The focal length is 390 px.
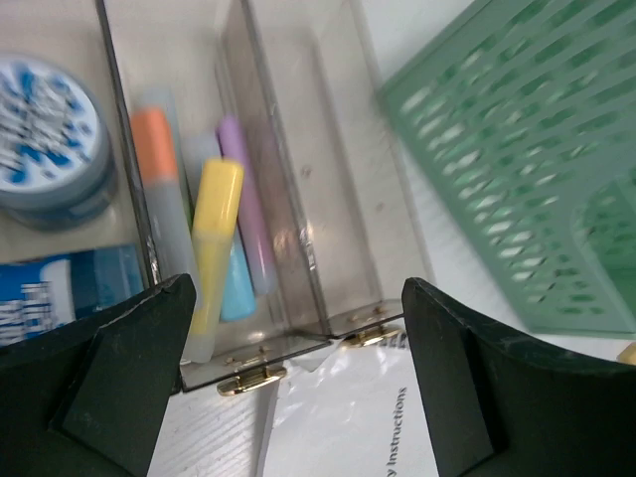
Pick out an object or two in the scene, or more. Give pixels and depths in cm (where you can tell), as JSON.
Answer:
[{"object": "green rack", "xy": [517, 149], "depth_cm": 25.8}, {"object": "clear bins", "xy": [343, 189]}]

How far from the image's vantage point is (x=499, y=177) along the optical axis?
0.919 ft

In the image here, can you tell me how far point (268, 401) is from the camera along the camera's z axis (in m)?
0.242

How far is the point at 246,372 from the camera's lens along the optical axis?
0.210 m

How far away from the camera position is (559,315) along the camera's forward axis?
1.018ft

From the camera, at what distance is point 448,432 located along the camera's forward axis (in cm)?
10.2

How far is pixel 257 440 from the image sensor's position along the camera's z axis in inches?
9.30

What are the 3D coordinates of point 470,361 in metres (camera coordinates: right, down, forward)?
(0.036, 0.027, 0.087)

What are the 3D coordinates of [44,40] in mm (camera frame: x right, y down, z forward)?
(-154, -117, 223)

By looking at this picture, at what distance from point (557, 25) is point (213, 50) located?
20.0 cm

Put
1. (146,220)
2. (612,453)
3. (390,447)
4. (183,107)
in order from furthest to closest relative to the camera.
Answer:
(390,447) > (183,107) > (146,220) > (612,453)

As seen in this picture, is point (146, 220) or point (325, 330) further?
point (325, 330)

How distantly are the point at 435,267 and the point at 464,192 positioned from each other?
0.065 m

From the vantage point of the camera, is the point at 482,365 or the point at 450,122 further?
the point at 450,122

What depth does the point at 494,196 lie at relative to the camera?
292mm

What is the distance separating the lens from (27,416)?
0.215 ft

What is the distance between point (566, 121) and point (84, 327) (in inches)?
10.24

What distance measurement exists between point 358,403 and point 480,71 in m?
0.232
